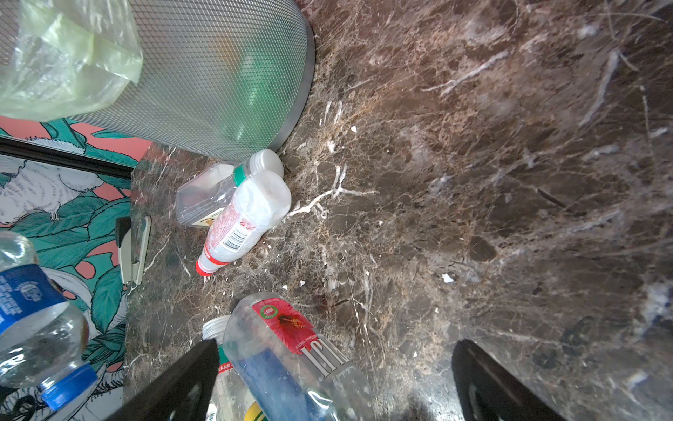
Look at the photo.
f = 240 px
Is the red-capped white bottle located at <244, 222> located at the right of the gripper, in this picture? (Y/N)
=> N
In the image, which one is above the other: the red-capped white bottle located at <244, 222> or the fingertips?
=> The red-capped white bottle located at <244, 222> appears above the fingertips in the image.
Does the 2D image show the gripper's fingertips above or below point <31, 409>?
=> In the 2D image, the gripper's fingertips are above point <31, 409>.
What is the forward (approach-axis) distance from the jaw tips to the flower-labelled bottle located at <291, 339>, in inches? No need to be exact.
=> That'd be 3 in.
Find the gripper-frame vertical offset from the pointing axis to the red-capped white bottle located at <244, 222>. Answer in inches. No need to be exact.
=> The up/down offset of the red-capped white bottle located at <244, 222> from the tool axis, in the end effector's frame, is 1 in down.
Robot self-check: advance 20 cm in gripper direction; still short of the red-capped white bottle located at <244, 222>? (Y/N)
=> N
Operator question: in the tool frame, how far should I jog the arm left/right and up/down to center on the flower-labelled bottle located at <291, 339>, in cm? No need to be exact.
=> To center the flower-labelled bottle located at <291, 339> on the tool axis, the gripper moves 3 cm left and 8 cm down.
